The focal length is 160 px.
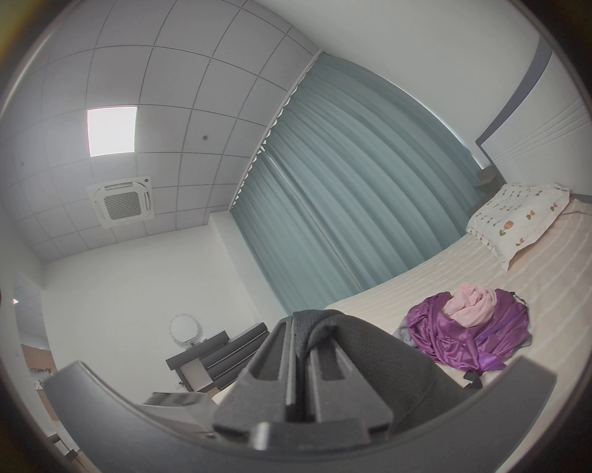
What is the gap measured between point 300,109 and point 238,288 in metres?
3.05

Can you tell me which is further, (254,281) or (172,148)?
(254,281)

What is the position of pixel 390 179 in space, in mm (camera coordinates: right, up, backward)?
(900, 545, -1334)

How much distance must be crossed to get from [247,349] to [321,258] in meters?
1.86

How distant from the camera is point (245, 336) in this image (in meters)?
2.26

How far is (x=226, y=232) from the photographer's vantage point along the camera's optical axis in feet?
10.04

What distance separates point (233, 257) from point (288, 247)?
117.4 centimetres

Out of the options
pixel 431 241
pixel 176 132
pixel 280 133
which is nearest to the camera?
pixel 431 241

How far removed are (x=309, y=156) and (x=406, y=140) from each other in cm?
109.8

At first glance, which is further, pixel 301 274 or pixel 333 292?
pixel 301 274

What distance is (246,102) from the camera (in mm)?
1585

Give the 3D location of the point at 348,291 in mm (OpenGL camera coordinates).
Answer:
(665, -677, -1877)

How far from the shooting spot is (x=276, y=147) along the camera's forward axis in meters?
2.16

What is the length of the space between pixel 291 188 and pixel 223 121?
1.28m

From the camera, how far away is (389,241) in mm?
1462

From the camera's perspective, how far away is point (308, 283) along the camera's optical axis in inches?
90.46

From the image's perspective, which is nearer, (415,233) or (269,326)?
(415,233)

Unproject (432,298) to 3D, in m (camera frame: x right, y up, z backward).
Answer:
(0.450, -0.203, -0.405)

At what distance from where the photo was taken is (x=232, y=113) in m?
1.63

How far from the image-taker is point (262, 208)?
262.2 centimetres

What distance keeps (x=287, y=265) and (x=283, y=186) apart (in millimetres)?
1213

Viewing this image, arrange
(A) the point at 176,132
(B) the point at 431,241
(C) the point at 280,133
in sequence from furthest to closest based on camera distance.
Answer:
(C) the point at 280,133 → (A) the point at 176,132 → (B) the point at 431,241

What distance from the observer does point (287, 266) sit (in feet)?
8.28
